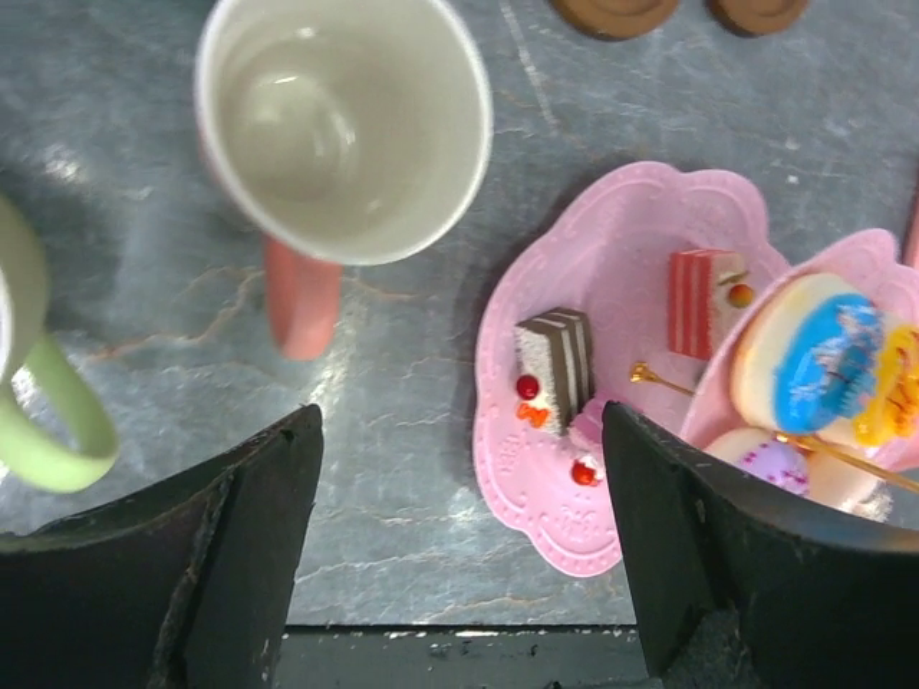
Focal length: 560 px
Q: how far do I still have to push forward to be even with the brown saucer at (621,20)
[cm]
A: 23.7 cm
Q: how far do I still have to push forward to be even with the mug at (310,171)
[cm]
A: 12.3 cm
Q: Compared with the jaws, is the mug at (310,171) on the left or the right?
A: left
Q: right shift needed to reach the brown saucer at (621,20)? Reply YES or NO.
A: YES
